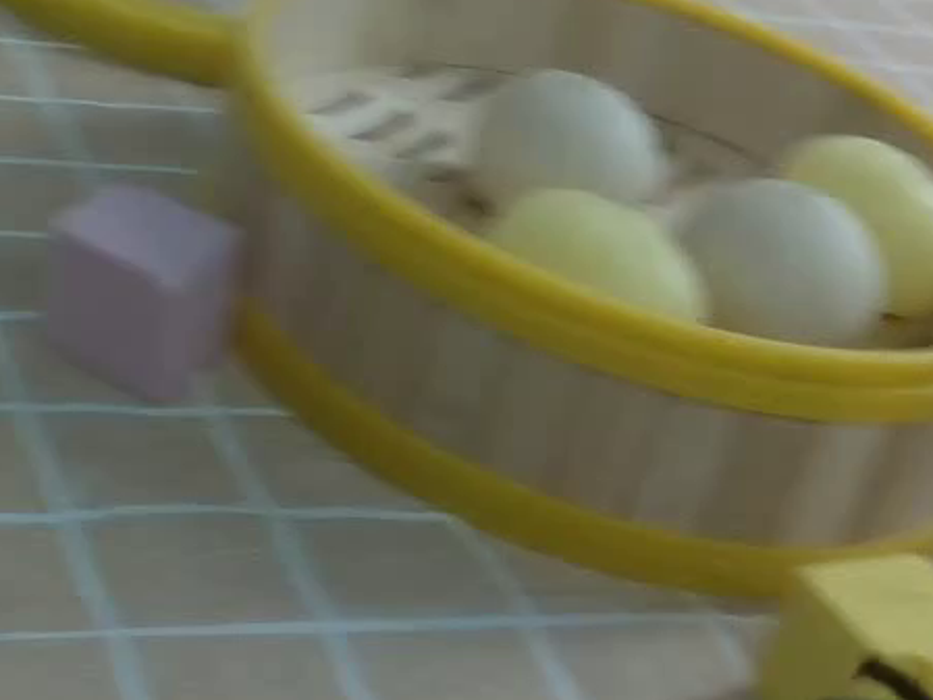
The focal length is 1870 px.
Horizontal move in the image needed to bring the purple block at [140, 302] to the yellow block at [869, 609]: right.
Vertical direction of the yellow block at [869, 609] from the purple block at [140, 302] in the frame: down
